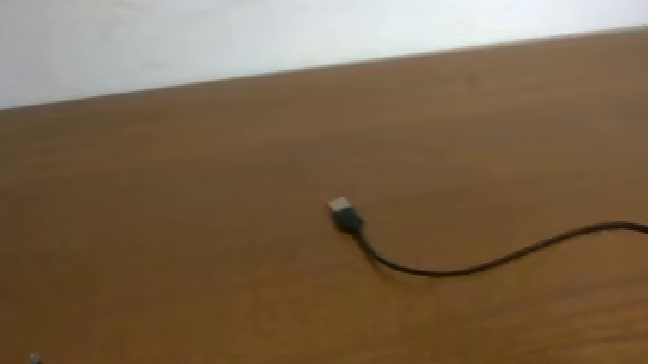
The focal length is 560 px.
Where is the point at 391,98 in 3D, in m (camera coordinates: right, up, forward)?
(0.065, 0.080, 0.543)

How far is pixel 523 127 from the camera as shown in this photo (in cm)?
48.1

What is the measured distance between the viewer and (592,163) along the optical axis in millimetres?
430

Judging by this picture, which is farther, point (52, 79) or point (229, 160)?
point (52, 79)

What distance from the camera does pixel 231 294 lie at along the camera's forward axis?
338 mm

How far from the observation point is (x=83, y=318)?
1.078 ft

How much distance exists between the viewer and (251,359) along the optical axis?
0.30m

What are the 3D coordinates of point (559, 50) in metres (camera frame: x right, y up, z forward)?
(0.260, 0.145, 0.615)

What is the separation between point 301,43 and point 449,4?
0.17m

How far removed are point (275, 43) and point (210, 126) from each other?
137 mm

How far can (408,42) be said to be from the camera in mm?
626

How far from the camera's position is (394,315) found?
31.4 cm

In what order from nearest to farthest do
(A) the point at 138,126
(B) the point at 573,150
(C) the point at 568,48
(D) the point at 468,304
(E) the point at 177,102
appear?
(D) the point at 468,304
(B) the point at 573,150
(A) the point at 138,126
(E) the point at 177,102
(C) the point at 568,48

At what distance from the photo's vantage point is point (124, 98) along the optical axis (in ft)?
1.89

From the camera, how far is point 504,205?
393 mm

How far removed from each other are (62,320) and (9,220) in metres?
0.13

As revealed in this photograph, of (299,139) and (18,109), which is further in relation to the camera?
(18,109)

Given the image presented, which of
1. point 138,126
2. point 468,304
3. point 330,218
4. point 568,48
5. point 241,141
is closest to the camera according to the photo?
point 468,304

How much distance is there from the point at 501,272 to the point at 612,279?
66 mm

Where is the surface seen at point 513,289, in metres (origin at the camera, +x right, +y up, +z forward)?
(0.113, -0.064, 0.325)

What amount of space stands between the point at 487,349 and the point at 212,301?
0.16 m

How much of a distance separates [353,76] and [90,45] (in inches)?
10.37

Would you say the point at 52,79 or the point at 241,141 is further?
the point at 52,79
